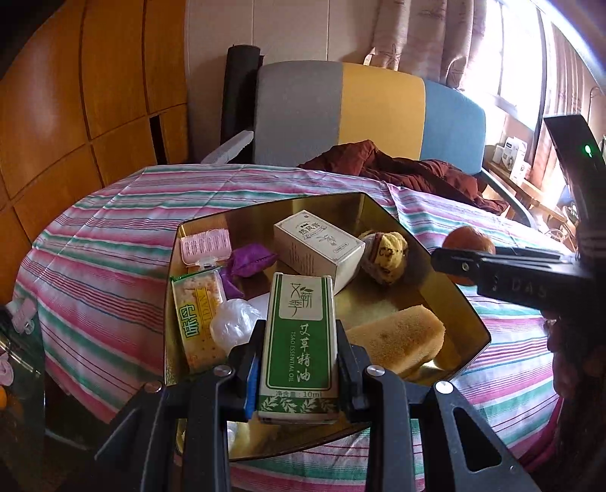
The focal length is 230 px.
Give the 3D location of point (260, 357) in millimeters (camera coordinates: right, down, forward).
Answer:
(-16, 38, 90)

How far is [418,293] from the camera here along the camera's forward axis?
26.3 centimetres

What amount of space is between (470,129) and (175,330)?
130.1cm

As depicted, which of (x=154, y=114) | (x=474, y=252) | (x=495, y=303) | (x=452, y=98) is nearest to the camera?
(x=474, y=252)

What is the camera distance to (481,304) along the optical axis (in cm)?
24.6

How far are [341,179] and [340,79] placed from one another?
0.665 metres

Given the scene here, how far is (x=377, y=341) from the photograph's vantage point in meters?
0.158

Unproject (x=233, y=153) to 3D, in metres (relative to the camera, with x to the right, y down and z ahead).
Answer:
(-0.232, -0.399, 0.743)

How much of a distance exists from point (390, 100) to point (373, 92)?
0.080m

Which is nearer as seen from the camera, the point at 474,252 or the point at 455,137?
the point at 474,252

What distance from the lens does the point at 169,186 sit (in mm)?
481

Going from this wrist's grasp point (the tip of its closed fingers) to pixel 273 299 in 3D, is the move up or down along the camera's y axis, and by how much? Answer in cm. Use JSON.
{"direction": "up", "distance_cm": 1.8}

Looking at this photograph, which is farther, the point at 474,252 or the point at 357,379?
the point at 474,252

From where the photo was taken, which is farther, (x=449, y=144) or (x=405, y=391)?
(x=449, y=144)

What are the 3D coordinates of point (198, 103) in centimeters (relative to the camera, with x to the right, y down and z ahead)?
(-58.8, -96.0, 104.4)

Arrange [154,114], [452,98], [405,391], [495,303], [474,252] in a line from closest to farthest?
[405,391], [474,252], [495,303], [452,98], [154,114]

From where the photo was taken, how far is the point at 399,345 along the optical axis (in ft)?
0.499

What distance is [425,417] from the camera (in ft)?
0.198

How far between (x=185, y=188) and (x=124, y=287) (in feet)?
0.958

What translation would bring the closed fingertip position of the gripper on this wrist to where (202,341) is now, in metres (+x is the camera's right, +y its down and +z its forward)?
(-0.085, 0.033, 0.056)

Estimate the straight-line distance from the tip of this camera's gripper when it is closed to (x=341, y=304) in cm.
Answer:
13.2

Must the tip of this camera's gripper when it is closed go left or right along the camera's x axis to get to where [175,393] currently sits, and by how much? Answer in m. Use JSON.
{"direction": "left", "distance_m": 0.043}

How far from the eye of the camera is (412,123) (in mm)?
794

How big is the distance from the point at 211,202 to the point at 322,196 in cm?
22.1

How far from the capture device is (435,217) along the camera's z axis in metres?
0.402

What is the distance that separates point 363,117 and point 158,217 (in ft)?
2.902

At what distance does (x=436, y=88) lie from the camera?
27.27 inches
